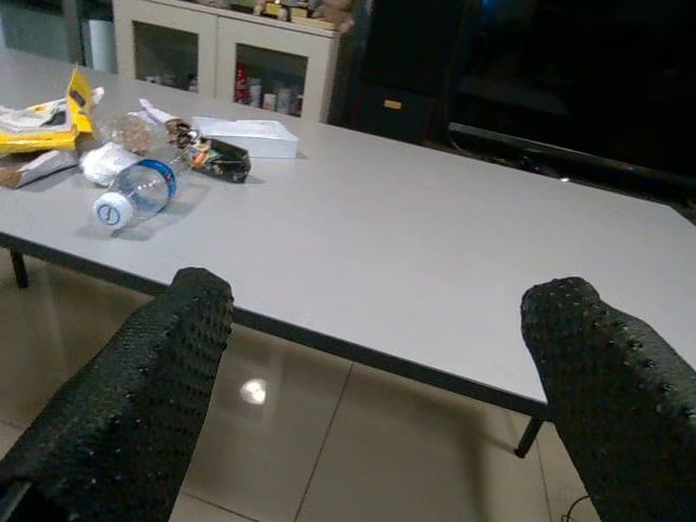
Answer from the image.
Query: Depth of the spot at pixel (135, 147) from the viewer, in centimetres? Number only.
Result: 54.1
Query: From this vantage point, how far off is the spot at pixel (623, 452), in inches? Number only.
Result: 2.6
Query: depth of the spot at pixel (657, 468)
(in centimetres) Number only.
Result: 6.1
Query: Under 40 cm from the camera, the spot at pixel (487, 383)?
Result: yes
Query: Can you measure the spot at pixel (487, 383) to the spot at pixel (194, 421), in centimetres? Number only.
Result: 27.8
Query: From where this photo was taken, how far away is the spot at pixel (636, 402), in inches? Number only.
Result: 2.5
